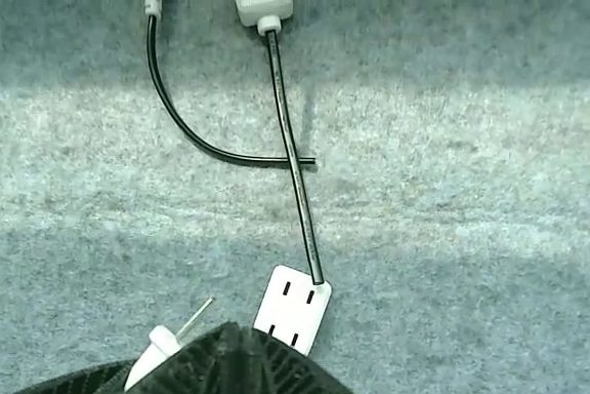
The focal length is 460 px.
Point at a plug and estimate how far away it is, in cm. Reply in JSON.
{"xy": [294, 305], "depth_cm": 21.6}
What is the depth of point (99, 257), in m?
0.230
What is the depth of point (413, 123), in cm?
22.3
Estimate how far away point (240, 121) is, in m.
0.225
